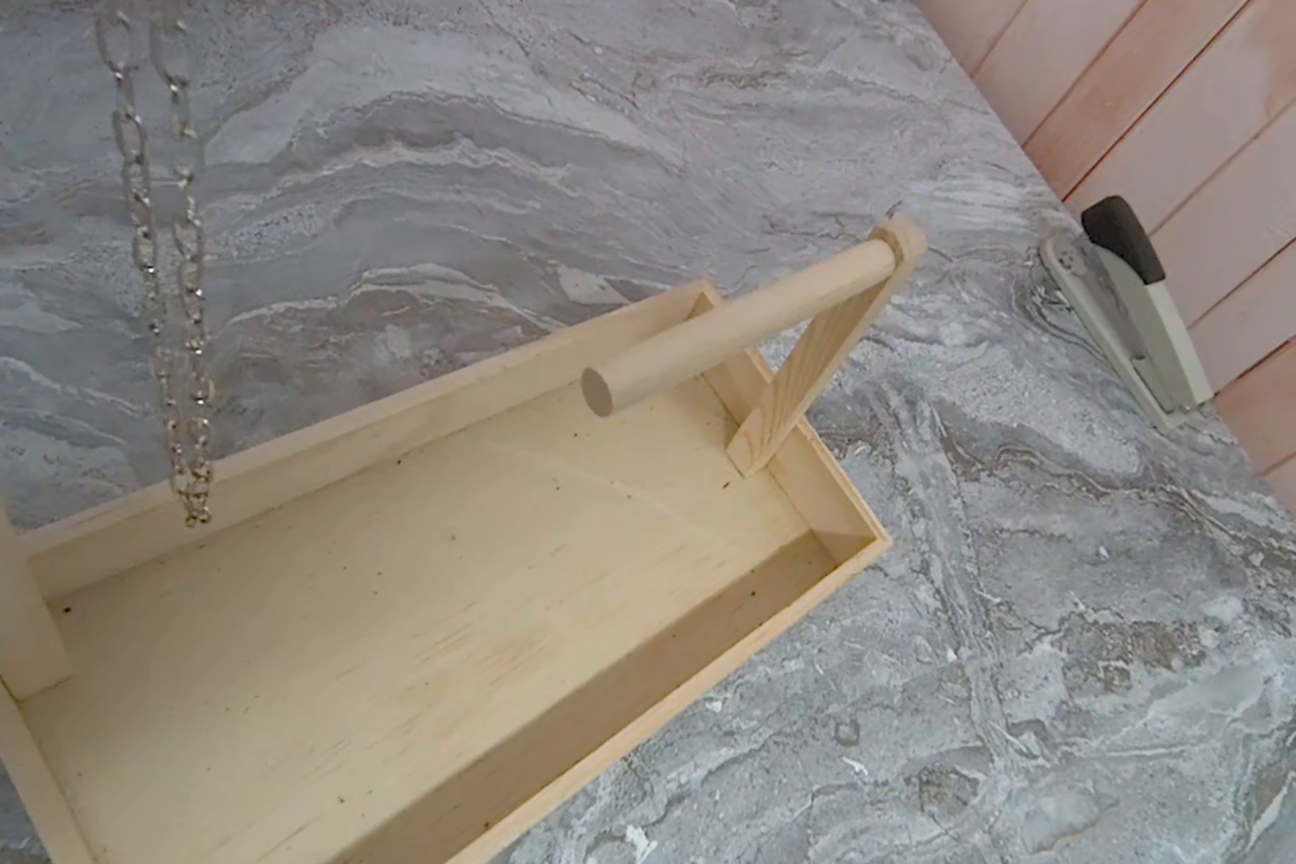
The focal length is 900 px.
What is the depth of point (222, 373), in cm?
34.6
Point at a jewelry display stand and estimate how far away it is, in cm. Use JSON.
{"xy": [300, 699], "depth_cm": 30.4}
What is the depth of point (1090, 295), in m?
0.625
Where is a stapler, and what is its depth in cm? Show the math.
Position in the image: (1108, 272)
Opposite edges: (1084, 230), (1193, 408)
Size in pixels = sqrt((1193 - 1084)^2 + (408 - 230)^2) = 209 px
True size ≈ 13.3 cm
Depth = focal length * true size / size in pixels = 900 * 13.3 / 209 = 57.3 cm
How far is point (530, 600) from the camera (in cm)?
35.5
